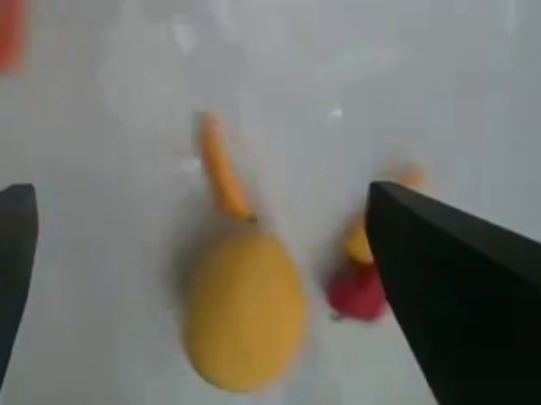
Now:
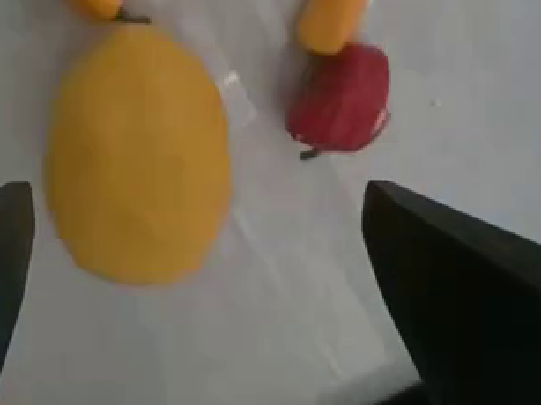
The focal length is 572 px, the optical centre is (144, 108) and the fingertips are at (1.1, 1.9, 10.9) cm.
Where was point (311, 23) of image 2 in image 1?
[355, 240]
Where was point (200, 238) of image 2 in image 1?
[280, 370]
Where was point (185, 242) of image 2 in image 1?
[273, 372]
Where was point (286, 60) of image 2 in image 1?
[331, 256]
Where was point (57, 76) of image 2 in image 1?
[210, 243]
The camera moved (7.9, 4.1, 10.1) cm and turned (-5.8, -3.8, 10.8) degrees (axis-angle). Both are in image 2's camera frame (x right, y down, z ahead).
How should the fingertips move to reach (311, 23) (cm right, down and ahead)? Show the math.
In image 1: (355, 240)
Lens distortion: small
Corrected for the turn = (355, 240) rotated by (5.8, 3.8, -10.8) degrees = (412, 138)
Disparity in y = 138 - 23 = 115 px
Pixels from centre = 138 - 108 = 30 px
Depth = (focal length · move down - pixels from centre · move ahead) / disparity = (572 · 4.1 - 30 · 10.1) / 115 = (2345.2 - 303) / 115 = 2042.2 / 115 = 17.8 cm
Right of the camera = (x - centre x) · depth / focal length = (311 - 144) · 17.8 / 572 = 5.2 cm
Down from the camera = (y - centre y) · depth / focal length = (23 - 108) · 17.8 / 572 = -2.6 cm
From the fingertips = (right, down, depth) - fingertips = (5.2, -2.6, 17.8) - (1.1, 1.9, 10.9) = (4.1, -4.5, 6.9) cm
Between the fingers? no
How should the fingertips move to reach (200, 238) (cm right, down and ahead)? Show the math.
In image 1: (280, 370)
Lens distortion: small
Corrected for the turn = (280, 370) rotated by (5.8, 3.8, -10.8) degrees = (356, 275)
Disparity in x = 356 - 200 = 156 px
Pixels from centre = 356 - 144 = 212 px
Depth = (focal length · move right - pixels from centre · move ahead) / disparity = (572 · 7.9 - 212 · 10.1) / 156 = (4518.8 - 2141.2) / 156 = 2377.6 / 156 = 15.2 cm
Right of the camera = (x - centre x) · depth / focal length = (200 - 144) · 15.2 / 572 = 1.5 cm
Down from the camera = (y - centre y) · depth / focal length = (238 - 108) · 15.2 / 572 = 3.5 cm
From the fingertips = (right, down, depth) - fingertips = (1.5, 3.5, 15.2) - (1.1, 1.9, 10.9) = (0.4, 1.6, 4.3) cm
Between the fingers? no
